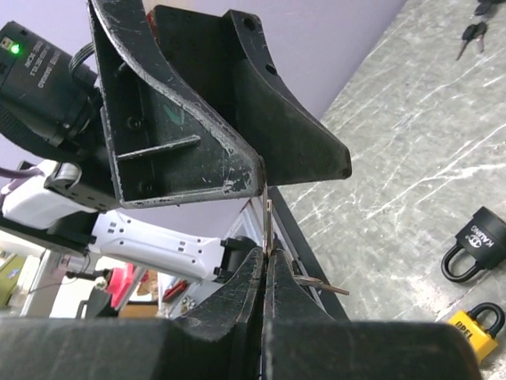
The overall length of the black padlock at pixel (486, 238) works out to 0.084 m.
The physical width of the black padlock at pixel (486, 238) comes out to 0.051 m.
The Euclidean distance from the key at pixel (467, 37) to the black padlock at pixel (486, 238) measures 0.337 m.
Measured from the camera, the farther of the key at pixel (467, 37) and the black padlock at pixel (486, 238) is the key.
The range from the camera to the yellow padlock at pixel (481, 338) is 0.343 m.
